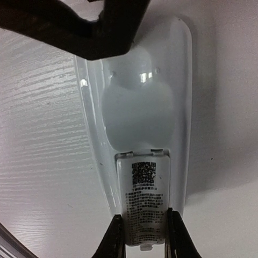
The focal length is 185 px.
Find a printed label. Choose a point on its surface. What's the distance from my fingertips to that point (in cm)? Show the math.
Where the fingertips would meet: pixel (144, 223), depth ≈ 9.3 cm
Printed label: pixel (144, 199), depth ≈ 8.3 cm
Forward = object depth - fingertip depth = 8.3 - 9.3 = -1.0 cm
Right of the fingertips ≈ 0.0 cm
Down from the fingertips ≈ -1.9 cm
Total distance = sqrt(forward^2 + right^2 + down^2) = sqrt((-1.0)^2 + 0.0^2 + (-1.9)^2) = 2.1 cm
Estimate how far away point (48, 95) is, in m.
0.09
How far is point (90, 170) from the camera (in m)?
0.11
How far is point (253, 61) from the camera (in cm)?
8.4
